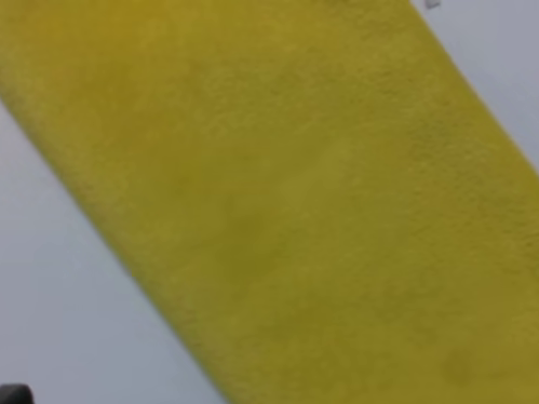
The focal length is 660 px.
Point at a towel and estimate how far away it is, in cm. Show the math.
Position in the image: (302, 239)
Edge pixels: (161, 311), (466, 83)
Apparent size = √((466 − 161)² + (311 − 83)²) = 381 px
Real size ≈ 14.4 cm
Depth = focal length × real size ÷ apparent size = 660 × 14.4 ÷ 381 = 24.9 cm
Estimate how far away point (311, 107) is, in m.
0.248
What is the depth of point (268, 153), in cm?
24.7
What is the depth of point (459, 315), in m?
0.248
